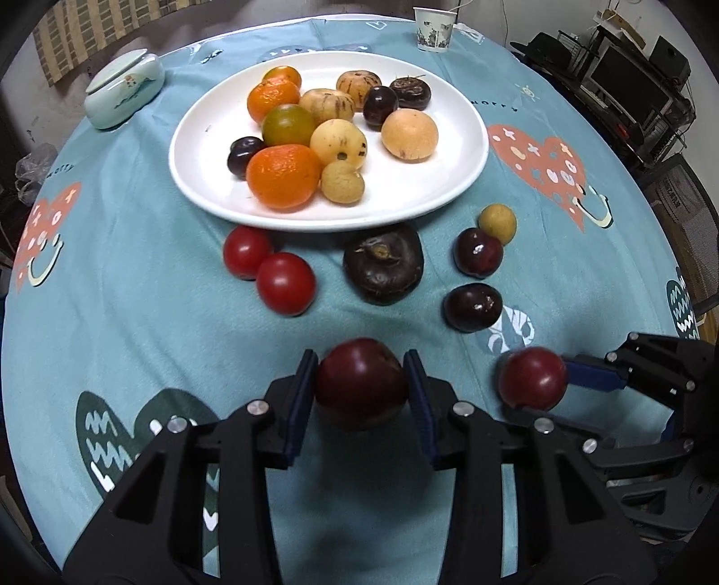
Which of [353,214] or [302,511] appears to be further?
[353,214]

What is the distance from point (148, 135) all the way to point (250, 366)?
0.273m

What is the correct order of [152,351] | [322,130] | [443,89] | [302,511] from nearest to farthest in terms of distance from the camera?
[302,511] → [152,351] → [322,130] → [443,89]

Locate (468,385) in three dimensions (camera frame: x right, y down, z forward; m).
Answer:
(0.061, 0.056, 0.139)

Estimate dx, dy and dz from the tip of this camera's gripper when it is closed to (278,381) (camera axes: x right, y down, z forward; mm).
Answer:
(-30, 1, -35)

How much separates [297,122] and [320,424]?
0.605ft

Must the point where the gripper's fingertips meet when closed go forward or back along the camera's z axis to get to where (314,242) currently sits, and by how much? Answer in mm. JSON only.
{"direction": "forward", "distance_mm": 34}

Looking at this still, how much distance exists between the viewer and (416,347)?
0.145 meters

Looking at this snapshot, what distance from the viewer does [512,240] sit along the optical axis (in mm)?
180

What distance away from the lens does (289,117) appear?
0.518ft

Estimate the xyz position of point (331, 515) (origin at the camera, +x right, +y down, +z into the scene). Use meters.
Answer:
(-0.014, 0.117, 0.104)

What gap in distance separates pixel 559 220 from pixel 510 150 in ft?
0.275

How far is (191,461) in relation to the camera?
0.182ft

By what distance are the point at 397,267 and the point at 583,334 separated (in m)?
0.157

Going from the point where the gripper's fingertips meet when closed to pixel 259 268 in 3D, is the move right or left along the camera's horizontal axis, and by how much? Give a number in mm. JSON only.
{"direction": "left", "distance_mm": 51}

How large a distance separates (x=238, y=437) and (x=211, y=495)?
3.37 inches

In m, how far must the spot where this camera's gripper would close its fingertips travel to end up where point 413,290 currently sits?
0.052

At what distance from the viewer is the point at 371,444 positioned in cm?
12.3

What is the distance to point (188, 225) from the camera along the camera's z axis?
6.41 inches

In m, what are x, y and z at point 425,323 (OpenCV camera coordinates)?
(0.037, 0.021, 0.151)

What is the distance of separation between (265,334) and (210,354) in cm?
3.4

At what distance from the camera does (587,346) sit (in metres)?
0.153

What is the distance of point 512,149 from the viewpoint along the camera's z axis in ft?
0.722

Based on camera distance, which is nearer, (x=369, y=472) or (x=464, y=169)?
(x=369, y=472)

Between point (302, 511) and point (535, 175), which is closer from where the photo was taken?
point (302, 511)

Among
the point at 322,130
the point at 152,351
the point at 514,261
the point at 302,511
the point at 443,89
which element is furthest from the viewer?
the point at 443,89

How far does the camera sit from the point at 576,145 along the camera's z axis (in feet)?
0.817
